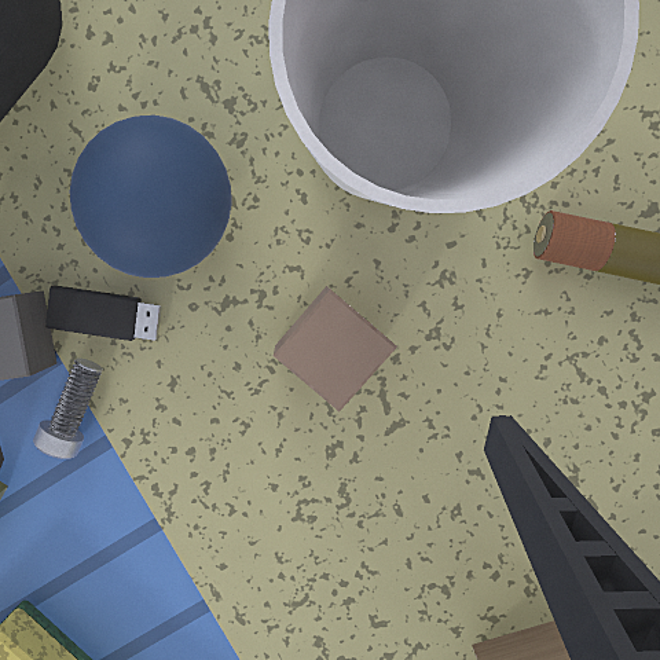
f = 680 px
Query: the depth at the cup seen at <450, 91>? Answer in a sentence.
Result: The cup seen at <450, 91> sits about 24.9cm away.
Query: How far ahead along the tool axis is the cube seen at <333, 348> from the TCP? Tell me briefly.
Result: About 11.2cm, forward only.
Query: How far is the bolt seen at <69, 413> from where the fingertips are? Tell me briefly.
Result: Looks like 17.0cm.
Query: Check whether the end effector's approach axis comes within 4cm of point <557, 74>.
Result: nope
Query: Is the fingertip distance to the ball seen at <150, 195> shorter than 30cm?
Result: yep
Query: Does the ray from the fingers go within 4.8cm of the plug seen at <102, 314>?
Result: nope
